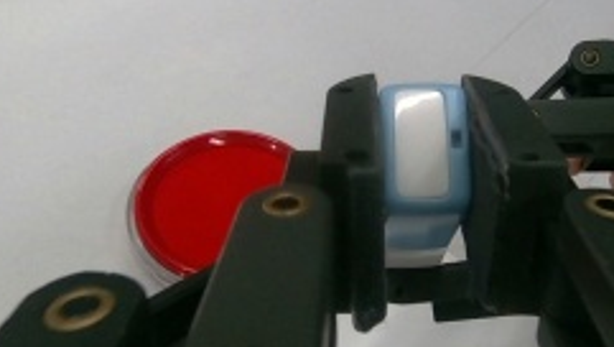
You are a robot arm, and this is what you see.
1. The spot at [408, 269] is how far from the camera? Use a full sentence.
Seen from the camera, the spot at [408, 269] lies at a depth of 12.6 cm.
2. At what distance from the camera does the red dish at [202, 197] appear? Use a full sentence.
The estimated depth of the red dish at [202, 197] from the camera is 23.0 cm.
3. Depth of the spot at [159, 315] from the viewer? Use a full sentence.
From where the picture was taken, the spot at [159, 315] is about 7.7 cm away.
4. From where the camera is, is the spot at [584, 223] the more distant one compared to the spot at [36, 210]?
no
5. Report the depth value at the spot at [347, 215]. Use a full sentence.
Relative to the camera, the spot at [347, 215] sits at a depth of 8.6 cm.
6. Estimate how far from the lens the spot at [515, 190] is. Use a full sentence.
From where the picture was taken, the spot at [515, 190] is about 8.0 cm away.
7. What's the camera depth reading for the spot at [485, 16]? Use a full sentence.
Looking through the camera, the spot at [485, 16] is about 37.1 cm away.
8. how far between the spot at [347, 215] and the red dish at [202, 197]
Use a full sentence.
The segment joining the spot at [347, 215] and the red dish at [202, 197] has a length of 15.1 cm.
